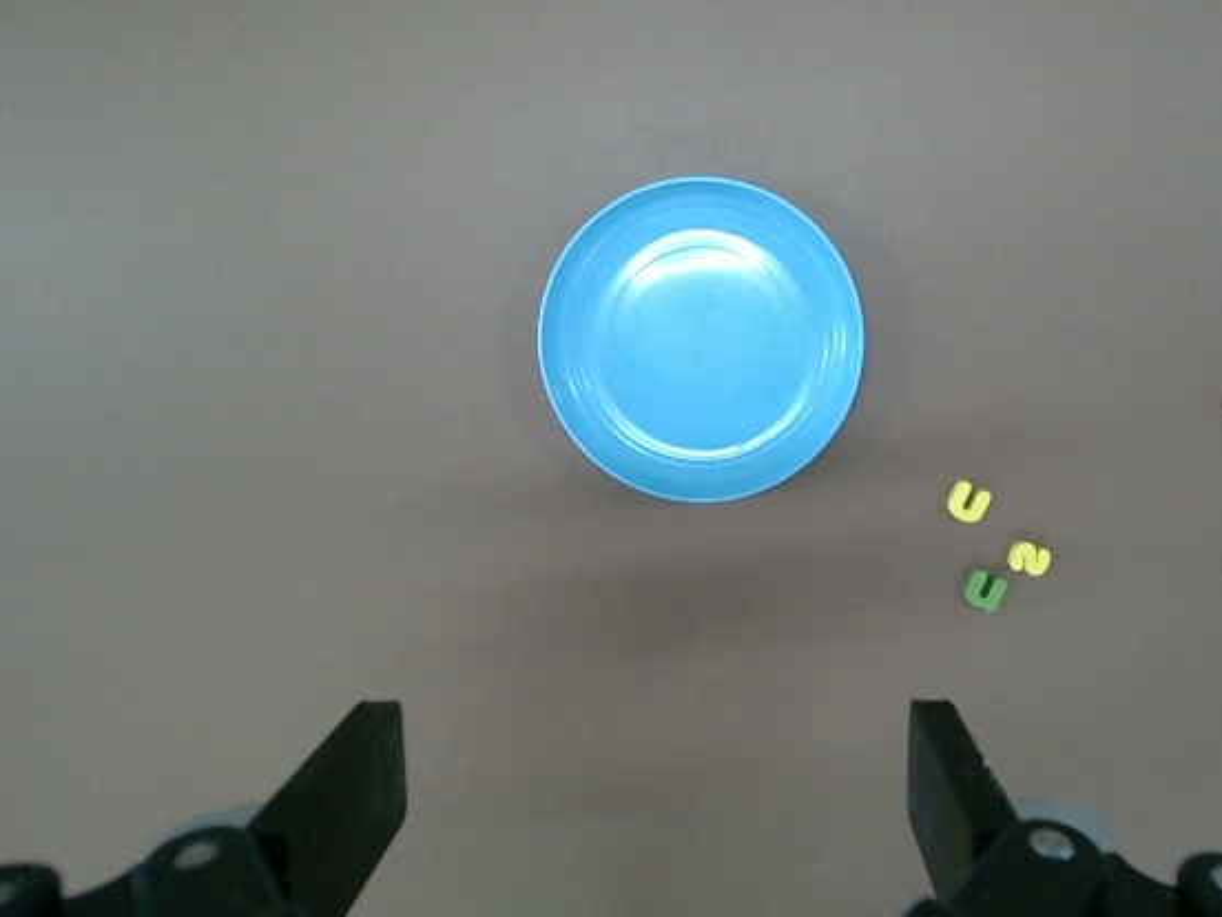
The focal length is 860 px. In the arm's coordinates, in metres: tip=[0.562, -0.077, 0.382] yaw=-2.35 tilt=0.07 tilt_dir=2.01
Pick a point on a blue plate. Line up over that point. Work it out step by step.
Blue plate: at (698, 317)
Where the gripper would land: (711, 399)
Error right in the image ≈ -0.007 m
Error up in the image ≈ 0.052 m
Image right, in the arm's axes = (cos(yaw), sin(yaw)) = (cos(-2.35), sin(-2.35)) = (-0.703, -0.711)
Image up, in the arm's axes = (-sin(yaw), cos(yaw)) = (0.711, -0.703)
Move = error right × image right + error up × image up = -0.007 × (-0.703, -0.711) + 0.052 × (0.711, -0.703) = (0.042, -0.032) m
New position = tip + move = (0.562, -0.077) + (0.042, -0.032) = (0.604, -0.109) m
Length of the move = √(0.042² + (-0.032)²) = 0.053 m
Lined up before the move (within 0.02 m)? 0.053 ≥ 0.02, so no
